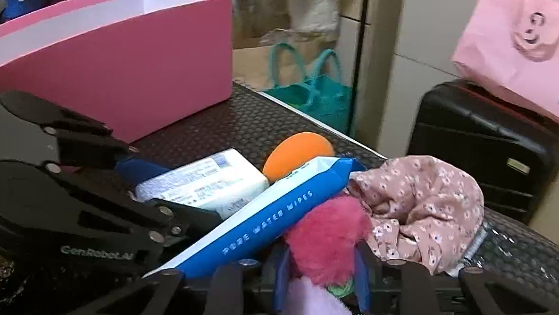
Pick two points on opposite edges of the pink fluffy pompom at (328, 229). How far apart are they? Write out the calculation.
Actual size ≈ 3.8 cm
Edges: (309, 279), (342, 194)
Size in the image = sqrt((342 - 309)^2 + (279 - 194)^2) = 91 px
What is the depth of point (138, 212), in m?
0.145
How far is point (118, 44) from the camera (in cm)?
22.8
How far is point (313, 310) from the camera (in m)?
0.124
